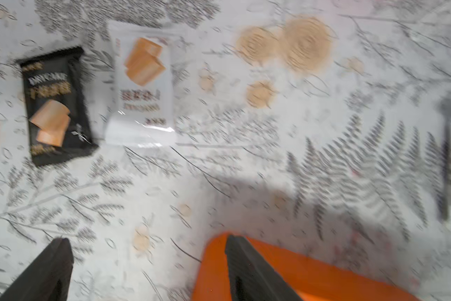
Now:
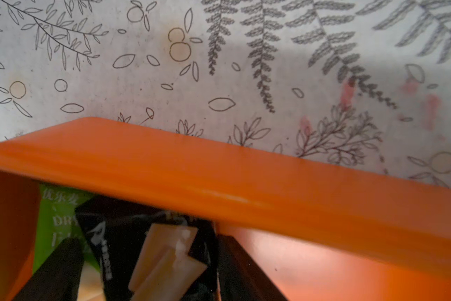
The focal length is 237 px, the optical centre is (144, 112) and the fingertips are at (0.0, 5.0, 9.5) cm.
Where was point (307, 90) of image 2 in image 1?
[338, 231]
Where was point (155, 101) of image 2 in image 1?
[265, 227]
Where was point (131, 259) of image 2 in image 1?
out of view
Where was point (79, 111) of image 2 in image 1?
[220, 227]
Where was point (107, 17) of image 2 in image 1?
[244, 179]
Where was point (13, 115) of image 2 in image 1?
[178, 225]
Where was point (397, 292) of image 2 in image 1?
out of view
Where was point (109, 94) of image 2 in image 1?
[239, 220]
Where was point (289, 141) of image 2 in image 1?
[329, 256]
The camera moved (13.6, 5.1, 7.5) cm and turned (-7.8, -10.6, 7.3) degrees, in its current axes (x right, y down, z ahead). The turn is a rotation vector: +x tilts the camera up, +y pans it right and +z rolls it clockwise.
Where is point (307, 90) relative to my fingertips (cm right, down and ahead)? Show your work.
Same point in image 1: (338, 231)
Lens distortion: small
Without the rotation = (338, 231) rotated by (7.8, 10.6, -7.3) degrees = (425, 181)
Parallax in x = 425 − 307 = 118 px
Pixels from centre = 425 − 144 = 281 px
Depth = (focal length × move right − pixels from centre × move ahead) / parallax = (237 × 13.6 − 281 × 7.5) / 118 = (3223.2 − 2107.5) / 118 = 1115.7 / 118 = 9.5 cm
Right of the camera = (x − centre x) × depth / focal length = (307 − 144) × 9.5 / 237 = 6.5 cm
Down from the camera = (y − centre y) × depth / focal length = (90 − 112) × 9.5 / 237 = -0.9 cm
Offset = (right, down, depth) − fingertips = (6.5, -0.9, 9.5) − (0.0, 5.0, 9.5) = (6.5, -5.9, 0.0) cm
Would the fingertips close on that exact spot? no
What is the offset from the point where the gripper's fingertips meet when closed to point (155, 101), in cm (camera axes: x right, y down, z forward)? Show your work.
Same point in image 1: (265, 227)
Lens distortion: small
Without the rotation = (265, 227) rotated by (7.8, 10.6, -7.3) degrees = (331, 181)
Parallax in x = 331 − 155 = 176 px
Pixels from centre = 331 − 144 = 187 px
Depth = (focal length × move right − pixels from centre × move ahead) / parallax = (237 × 13.6 − 187 × 7.5) / 176 = (3223.2 − 1402.5) / 176 = 1820.7 / 176 = 10.3 cm
Right of the camera = (x − centre x) × depth / focal length = (155 − 144) × 10.3 / 237 = 0.5 cm
Down from the camera = (y − centre y) × depth / focal length = (101 − 112) × 10.3 / 237 = -0.5 cm
Offset = (right, down, depth) − fingertips = (0.5, -0.5, 10.3) − (0.0, 5.0, 9.5) = (0.5, -5.5, 0.8) cm
Would the fingertips close on that exact spot? no
